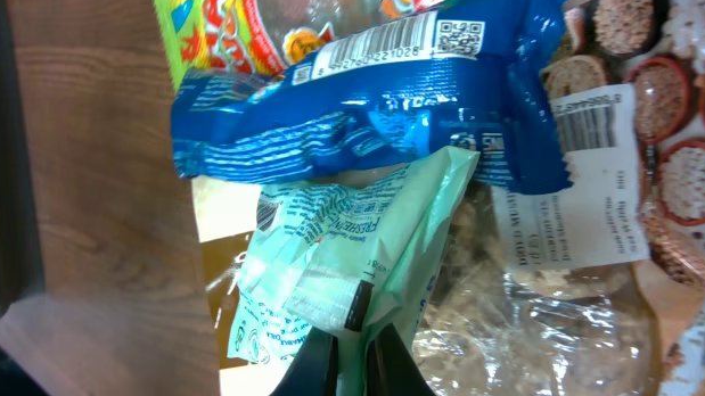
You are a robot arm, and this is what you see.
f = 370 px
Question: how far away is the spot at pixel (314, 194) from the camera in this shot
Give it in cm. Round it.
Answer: 13cm

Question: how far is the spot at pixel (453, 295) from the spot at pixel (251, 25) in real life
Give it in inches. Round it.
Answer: 5in

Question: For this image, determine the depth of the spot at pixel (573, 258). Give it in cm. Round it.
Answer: 10cm

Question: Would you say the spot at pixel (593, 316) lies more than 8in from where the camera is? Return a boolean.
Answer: False

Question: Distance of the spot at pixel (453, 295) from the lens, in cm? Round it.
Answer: 12cm

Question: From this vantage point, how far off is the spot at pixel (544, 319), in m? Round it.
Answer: 0.11m

